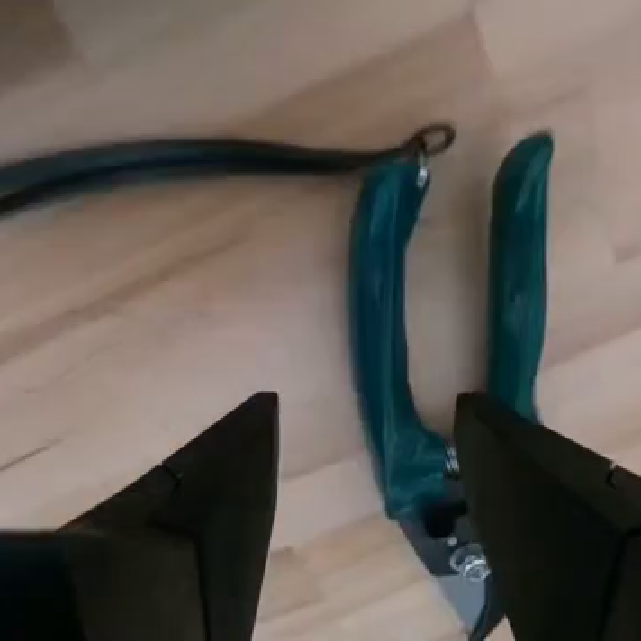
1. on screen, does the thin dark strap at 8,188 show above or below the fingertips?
In the image, the thin dark strap at 8,188 is above the fingertips.
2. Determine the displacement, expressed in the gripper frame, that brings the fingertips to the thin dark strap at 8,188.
It's 7.5 cm left, 4.0 cm up and 2.6 cm forward in the gripper's frame.
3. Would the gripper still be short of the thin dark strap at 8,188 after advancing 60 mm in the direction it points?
Nope.
